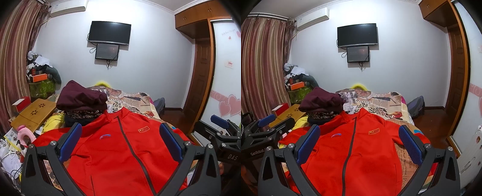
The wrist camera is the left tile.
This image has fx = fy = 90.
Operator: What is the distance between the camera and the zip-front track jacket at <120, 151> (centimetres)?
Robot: 29.9
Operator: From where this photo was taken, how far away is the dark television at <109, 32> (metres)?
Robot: 1.231
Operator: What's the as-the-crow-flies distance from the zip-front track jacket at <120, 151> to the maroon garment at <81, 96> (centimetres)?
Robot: 29.0
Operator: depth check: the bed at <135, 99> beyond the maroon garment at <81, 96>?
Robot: yep
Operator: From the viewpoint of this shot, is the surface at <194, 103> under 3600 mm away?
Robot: yep
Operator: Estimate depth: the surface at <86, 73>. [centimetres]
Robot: 148.6
